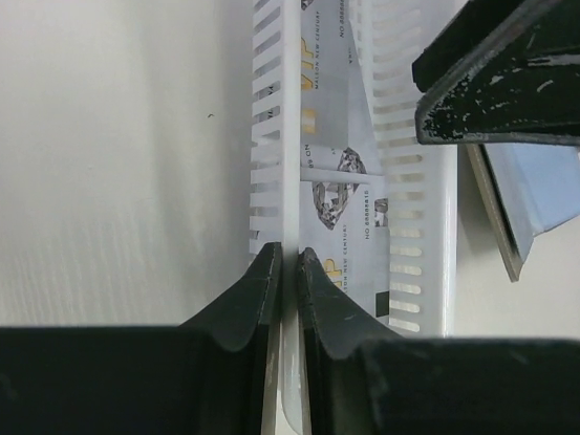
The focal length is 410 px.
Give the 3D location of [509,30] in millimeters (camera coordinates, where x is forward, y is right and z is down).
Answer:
(106, 58, -49)

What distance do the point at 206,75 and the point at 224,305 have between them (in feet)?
0.47

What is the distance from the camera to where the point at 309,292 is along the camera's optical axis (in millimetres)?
99

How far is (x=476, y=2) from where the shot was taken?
143mm

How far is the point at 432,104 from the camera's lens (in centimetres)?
12.4

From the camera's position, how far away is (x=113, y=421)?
0.03 metres

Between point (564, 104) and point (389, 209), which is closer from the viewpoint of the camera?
point (564, 104)

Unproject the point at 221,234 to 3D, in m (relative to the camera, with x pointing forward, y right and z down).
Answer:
(0.194, -0.032, 0.008)

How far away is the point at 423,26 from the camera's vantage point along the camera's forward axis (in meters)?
0.22

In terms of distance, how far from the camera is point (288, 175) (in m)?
0.14

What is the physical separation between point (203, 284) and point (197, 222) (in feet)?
0.09

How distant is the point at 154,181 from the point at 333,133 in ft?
0.29

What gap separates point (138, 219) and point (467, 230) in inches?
7.83

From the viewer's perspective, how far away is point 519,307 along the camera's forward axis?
27.6 cm

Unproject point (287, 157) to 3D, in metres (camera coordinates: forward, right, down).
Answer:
(0.145, -0.001, -0.021)

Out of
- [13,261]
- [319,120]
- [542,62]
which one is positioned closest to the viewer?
[542,62]

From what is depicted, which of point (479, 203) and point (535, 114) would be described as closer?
point (535, 114)

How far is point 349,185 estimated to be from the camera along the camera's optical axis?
0.21 meters

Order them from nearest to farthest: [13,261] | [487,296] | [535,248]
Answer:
[13,261]
[487,296]
[535,248]

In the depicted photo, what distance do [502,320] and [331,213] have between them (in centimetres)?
15.3

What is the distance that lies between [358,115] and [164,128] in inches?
3.92

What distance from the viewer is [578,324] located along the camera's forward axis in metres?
0.30

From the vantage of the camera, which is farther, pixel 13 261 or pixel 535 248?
pixel 535 248
